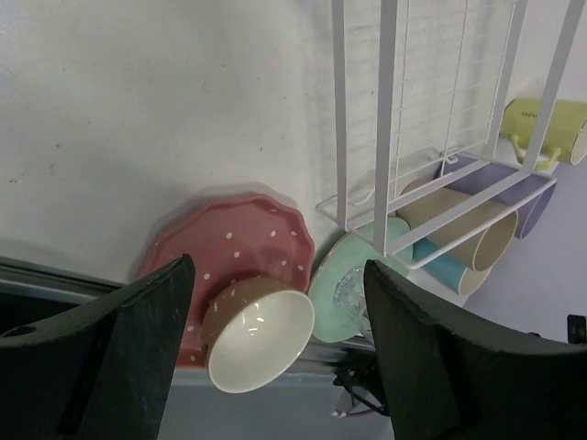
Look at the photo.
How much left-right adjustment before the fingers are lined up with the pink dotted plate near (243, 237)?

0.044 metres left

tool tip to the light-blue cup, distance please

0.405 metres

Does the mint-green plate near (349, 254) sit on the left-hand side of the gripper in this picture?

no

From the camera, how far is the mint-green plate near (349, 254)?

0.468 metres

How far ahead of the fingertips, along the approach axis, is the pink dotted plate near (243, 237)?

0.132 metres

